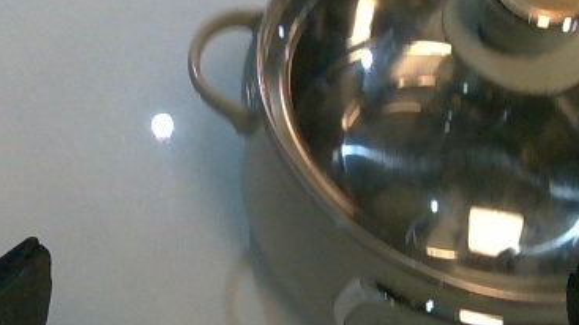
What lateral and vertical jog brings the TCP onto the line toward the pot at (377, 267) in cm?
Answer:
4.2 cm to the right; 10.1 cm down
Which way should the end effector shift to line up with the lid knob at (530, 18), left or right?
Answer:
right
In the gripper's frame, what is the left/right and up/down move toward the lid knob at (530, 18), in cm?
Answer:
11.0 cm to the right; 2.1 cm down
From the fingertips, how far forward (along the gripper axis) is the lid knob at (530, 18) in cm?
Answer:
17.7 cm
